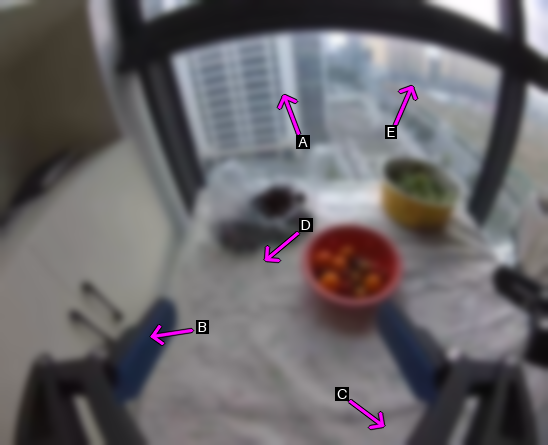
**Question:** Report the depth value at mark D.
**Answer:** 538 mm

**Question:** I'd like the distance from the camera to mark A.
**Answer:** 643 mm

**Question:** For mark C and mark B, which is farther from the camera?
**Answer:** mark C

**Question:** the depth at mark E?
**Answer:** 579 mm

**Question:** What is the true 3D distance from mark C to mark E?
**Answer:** 846 mm

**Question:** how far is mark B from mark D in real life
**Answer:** 458 mm

